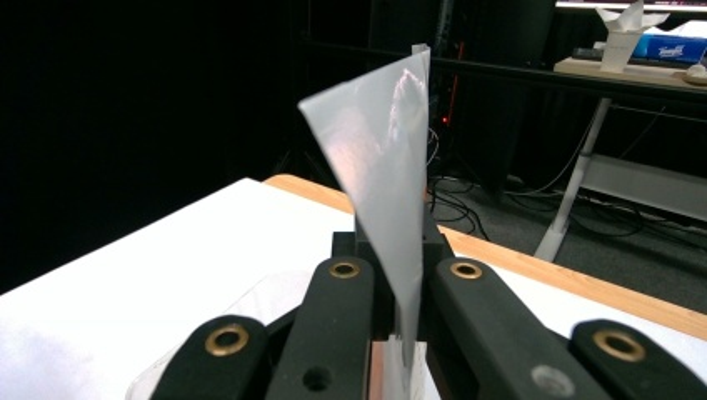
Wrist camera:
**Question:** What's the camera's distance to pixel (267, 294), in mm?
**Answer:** Its depth is about 251 mm.

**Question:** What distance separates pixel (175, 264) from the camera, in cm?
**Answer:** The camera is 39.5 cm from pixel (175, 264).

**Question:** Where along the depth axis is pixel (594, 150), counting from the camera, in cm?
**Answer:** I'd estimate 146.4 cm.

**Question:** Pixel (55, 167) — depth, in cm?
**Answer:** Roughly 86.4 cm.

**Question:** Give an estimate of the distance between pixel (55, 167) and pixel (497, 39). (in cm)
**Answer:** Estimated: 161.6 cm.

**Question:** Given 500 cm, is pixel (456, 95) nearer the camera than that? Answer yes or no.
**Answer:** Yes

